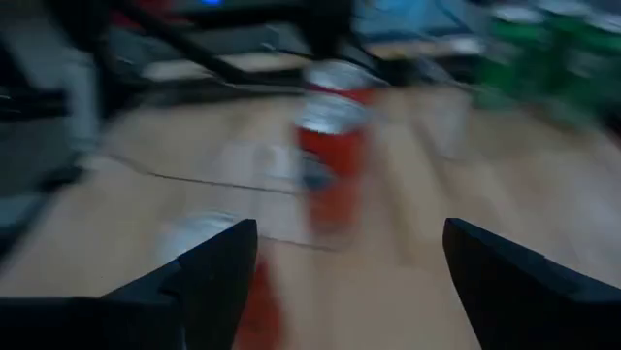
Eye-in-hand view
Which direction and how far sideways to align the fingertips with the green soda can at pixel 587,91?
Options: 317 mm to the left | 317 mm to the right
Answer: 317 mm to the right
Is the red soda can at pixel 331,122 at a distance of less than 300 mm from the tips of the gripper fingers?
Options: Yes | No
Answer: Yes
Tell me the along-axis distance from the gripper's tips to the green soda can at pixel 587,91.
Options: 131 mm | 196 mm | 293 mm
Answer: 293 mm
